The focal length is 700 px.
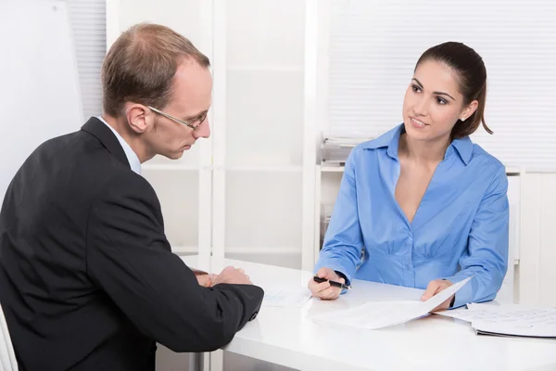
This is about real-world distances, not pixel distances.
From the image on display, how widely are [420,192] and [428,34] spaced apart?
5.27ft

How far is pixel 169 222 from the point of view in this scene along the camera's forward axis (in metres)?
3.53

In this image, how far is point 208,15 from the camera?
3367 millimetres

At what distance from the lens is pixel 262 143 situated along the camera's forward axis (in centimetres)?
349

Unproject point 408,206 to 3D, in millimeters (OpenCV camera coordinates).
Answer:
(418, 67, 2264)

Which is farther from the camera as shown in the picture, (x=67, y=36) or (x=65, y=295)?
(x=67, y=36)

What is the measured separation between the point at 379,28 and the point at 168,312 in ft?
8.77

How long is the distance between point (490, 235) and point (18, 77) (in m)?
1.81

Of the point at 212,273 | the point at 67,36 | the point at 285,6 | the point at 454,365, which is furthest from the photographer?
the point at 285,6

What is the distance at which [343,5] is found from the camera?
144 inches

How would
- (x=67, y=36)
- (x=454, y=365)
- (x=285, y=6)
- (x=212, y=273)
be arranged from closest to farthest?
(x=454, y=365) < (x=212, y=273) < (x=67, y=36) < (x=285, y=6)

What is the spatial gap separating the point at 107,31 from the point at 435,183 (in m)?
1.91

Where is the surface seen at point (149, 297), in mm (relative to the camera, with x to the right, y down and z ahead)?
(-239, 208, 1314)

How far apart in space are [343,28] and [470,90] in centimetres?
153

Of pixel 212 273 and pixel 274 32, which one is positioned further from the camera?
pixel 274 32

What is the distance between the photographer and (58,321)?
54.3 inches

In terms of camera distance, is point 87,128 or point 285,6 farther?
point 285,6

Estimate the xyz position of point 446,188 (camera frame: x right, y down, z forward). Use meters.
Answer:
(0.53, 0.01, 2.21)

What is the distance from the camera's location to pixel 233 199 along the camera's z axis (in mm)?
3506

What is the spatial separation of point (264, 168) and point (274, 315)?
1885 mm

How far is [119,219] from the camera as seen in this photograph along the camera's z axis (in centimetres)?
131

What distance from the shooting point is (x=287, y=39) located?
3.49 m

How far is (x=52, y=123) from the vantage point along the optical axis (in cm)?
273
